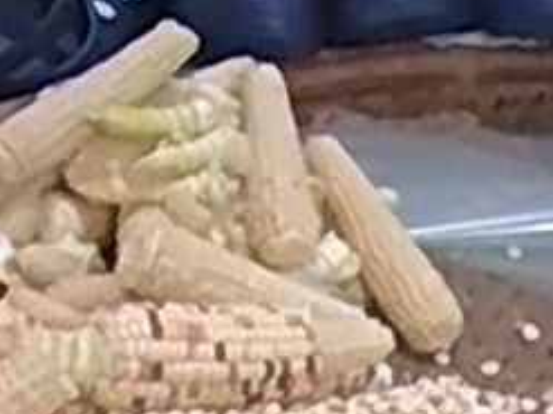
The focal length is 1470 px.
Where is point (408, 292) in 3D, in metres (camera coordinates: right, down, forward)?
(0.077, 0.050, 0.858)

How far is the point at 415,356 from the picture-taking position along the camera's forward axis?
851mm

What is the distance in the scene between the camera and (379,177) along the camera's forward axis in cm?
102.0

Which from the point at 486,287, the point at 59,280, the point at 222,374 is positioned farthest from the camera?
the point at 486,287

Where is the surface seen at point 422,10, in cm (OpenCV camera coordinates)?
(11.3, -15.3, 114.2)

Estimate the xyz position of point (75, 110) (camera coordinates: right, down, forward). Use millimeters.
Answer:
(-116, -55, 859)

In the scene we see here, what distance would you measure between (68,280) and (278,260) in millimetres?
121

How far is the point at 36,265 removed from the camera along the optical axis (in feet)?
2.752

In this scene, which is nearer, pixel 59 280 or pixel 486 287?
pixel 59 280

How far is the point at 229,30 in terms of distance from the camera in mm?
1066

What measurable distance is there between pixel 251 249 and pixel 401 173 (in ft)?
0.662

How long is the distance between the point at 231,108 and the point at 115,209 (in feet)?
0.325

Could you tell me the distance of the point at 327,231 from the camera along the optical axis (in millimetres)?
878

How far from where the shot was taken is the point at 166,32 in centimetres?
87.2

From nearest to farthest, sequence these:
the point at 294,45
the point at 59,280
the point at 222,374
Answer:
the point at 222,374, the point at 59,280, the point at 294,45

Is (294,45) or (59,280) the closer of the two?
(59,280)

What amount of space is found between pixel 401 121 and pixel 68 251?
358 millimetres

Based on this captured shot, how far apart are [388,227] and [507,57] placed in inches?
11.51

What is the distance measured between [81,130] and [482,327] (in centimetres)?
26.7

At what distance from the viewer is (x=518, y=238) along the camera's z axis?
0.968m

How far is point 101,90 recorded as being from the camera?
0.867 metres

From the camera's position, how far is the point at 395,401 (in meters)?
0.786
